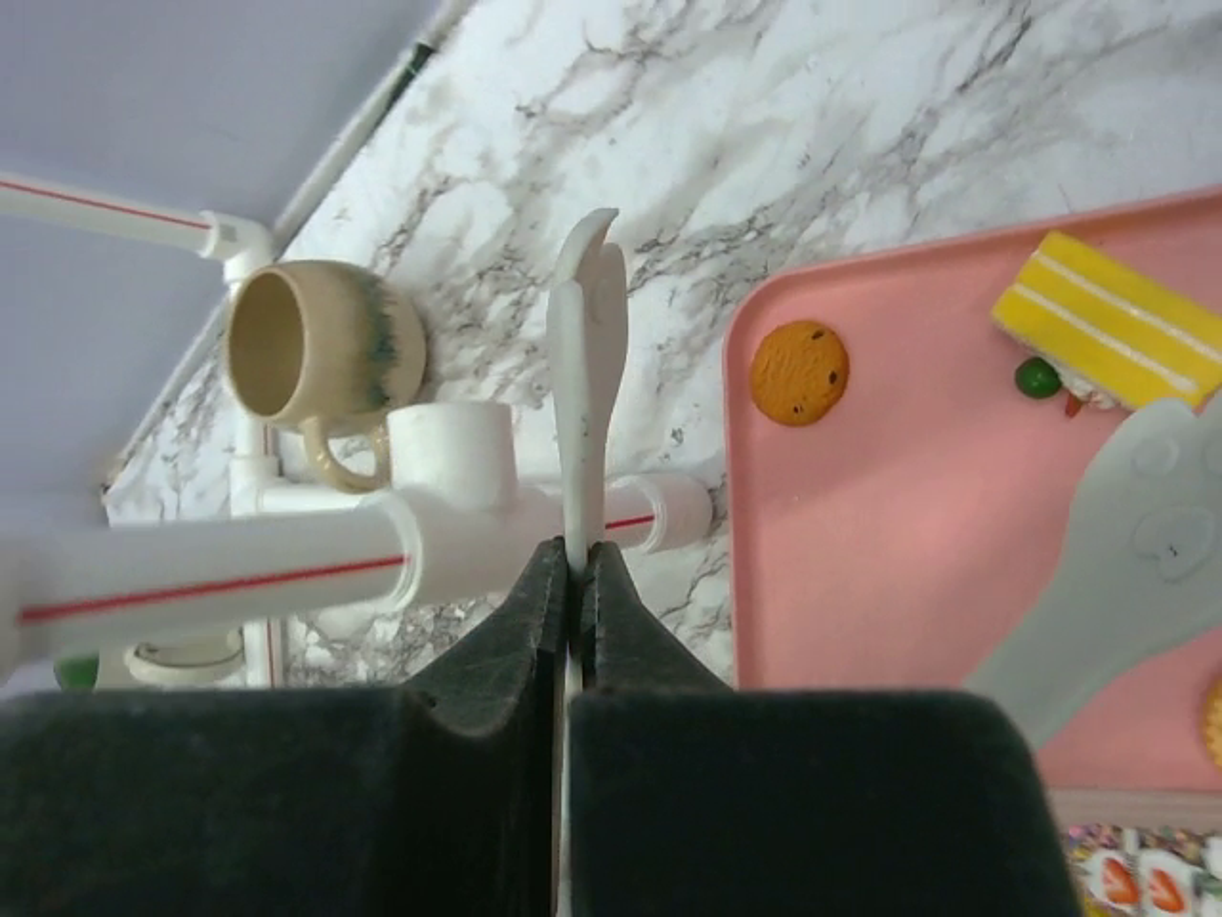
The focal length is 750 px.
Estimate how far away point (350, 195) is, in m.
0.505
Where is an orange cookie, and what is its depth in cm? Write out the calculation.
Pixel: (799, 371)
Edge pixels: (759, 410), (835, 335)
Size in pixels = sqrt((835 - 759)^2 + (410 - 335)^2) = 107 px
True size: about 4.4 cm
Depth = focal length * true size / size in pixels = 750 * 4.4 / 107 = 30.8 cm
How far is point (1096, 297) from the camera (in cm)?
22.7
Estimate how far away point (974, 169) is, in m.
0.274
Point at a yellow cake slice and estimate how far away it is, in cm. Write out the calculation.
Pixel: (1117, 316)
Edge pixels: (1088, 382), (1144, 278)
Size in pixels = sqrt((1144 - 1088)^2 + (382 - 278)^2) = 118 px
True size: about 3.4 cm
Depth = focal length * true size / size in pixels = 750 * 3.4 / 118 = 21.6 cm
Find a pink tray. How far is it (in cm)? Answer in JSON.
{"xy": [898, 554], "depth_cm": 29.0}
